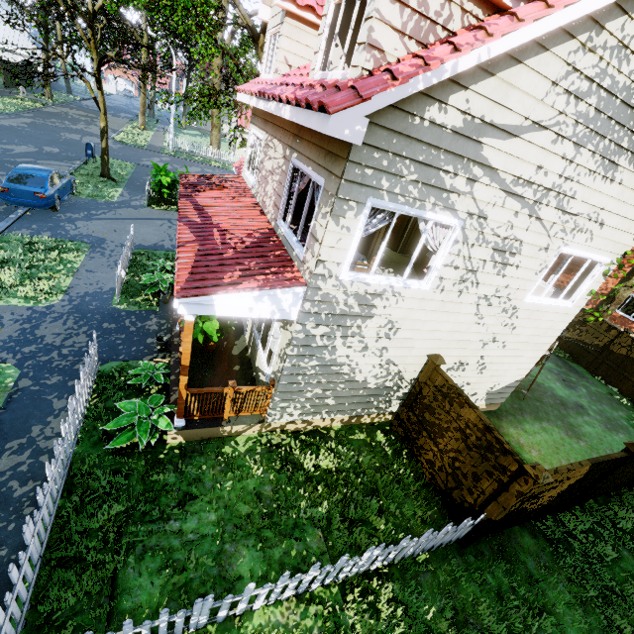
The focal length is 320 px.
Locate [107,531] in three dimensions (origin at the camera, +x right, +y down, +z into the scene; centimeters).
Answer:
(-332, 340, 502)

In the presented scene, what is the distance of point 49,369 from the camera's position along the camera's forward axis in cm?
719

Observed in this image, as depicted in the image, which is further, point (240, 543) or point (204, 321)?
point (204, 321)

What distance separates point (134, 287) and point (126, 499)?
7273mm

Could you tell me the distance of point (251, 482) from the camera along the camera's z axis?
6.23 metres

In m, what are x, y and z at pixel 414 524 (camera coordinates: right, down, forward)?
(2.00, 4.25, 6.50)

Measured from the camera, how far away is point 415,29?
13.5 feet

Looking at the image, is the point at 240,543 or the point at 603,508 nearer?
the point at 240,543

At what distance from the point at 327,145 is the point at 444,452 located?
21.5 feet

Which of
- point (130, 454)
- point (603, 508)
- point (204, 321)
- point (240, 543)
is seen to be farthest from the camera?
point (603, 508)

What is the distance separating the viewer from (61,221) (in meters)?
13.2

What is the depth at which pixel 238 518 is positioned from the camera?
564cm

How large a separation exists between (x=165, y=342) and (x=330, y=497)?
539 cm

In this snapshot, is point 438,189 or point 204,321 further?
point 204,321

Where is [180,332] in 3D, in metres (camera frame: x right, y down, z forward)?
(-3.31, 0.37, 7.70)

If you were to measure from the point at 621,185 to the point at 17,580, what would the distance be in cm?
1151

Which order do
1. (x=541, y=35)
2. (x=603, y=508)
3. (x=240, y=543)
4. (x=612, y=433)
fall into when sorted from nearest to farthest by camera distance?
(x=541, y=35) → (x=240, y=543) → (x=603, y=508) → (x=612, y=433)

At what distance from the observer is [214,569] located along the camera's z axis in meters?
4.96

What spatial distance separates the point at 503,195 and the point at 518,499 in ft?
17.3

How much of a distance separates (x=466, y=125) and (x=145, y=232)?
14.1 m

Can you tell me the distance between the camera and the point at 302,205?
26.8 ft

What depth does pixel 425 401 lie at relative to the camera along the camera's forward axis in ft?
24.8

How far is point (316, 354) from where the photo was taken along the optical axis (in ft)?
20.7
